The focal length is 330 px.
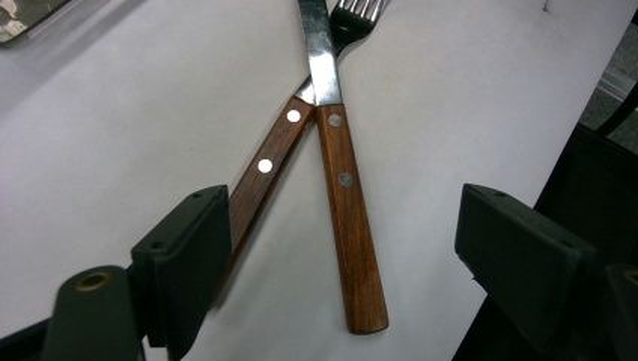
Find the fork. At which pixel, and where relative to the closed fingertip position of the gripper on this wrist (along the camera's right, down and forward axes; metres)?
(268, 164), offset (-0.031, -0.014, 0.026)

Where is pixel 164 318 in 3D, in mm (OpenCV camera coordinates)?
(-31, 27, 65)

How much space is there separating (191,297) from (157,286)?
0.01 m

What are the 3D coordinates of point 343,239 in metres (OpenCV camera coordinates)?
(0.010, 0.024, 0.133)

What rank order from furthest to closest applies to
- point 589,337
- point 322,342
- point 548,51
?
point 548,51
point 322,342
point 589,337

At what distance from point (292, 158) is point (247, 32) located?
0.243 ft

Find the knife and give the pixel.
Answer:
[340, 196]

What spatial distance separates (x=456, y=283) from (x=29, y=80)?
0.710 ft

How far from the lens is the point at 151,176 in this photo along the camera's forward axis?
0.14 meters

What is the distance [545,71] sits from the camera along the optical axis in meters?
0.18

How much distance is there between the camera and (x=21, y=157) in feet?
0.47

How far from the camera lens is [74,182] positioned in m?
0.14

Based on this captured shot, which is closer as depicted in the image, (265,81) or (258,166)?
(258,166)

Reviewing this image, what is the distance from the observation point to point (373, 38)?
175 millimetres

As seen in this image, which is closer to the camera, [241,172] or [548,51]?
[241,172]

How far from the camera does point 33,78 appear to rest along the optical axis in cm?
15.3

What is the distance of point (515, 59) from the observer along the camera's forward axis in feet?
0.59

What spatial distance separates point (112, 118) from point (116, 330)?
130 millimetres

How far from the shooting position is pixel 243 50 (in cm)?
16.6
